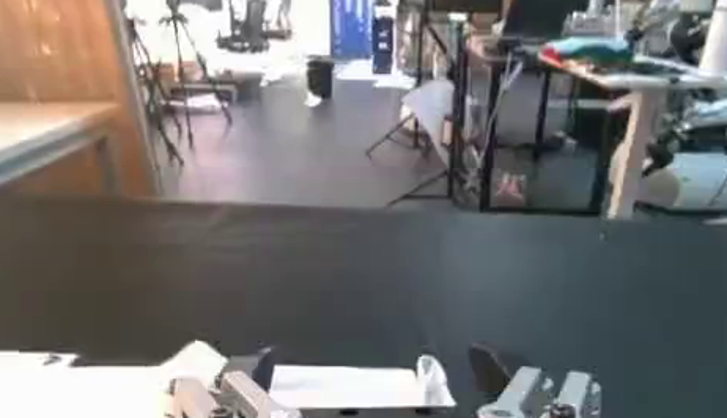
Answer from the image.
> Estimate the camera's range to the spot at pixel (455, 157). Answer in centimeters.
241.6 centimeters
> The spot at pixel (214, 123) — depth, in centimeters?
456.6 centimeters
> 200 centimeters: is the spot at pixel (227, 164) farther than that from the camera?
Yes
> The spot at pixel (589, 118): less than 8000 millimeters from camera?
Yes
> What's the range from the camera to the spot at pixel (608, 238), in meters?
0.561 meters
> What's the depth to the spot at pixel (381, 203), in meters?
2.827 meters
